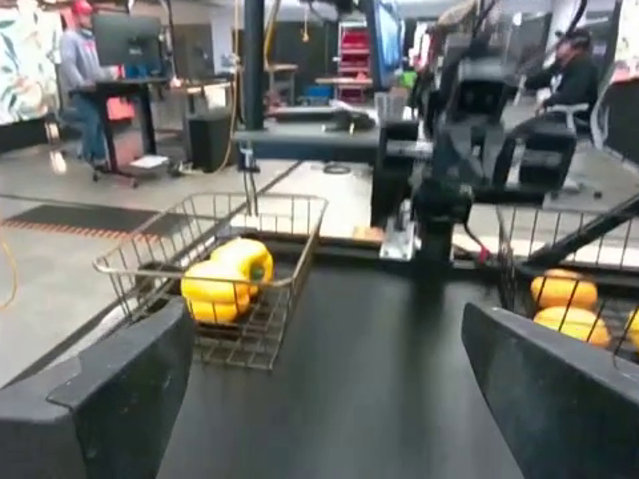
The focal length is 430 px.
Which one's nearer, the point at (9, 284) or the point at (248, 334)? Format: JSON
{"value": "point at (248, 334)"}
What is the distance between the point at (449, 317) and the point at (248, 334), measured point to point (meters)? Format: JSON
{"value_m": 0.26}
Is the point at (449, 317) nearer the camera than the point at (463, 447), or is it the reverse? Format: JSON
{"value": "point at (463, 447)"}
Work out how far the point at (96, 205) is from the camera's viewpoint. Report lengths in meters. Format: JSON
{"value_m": 3.38}
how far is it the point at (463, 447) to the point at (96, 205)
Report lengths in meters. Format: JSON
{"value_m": 3.59}
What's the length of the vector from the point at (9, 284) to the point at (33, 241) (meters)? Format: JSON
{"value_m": 0.60}
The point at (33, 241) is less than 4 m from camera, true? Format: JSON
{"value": true}
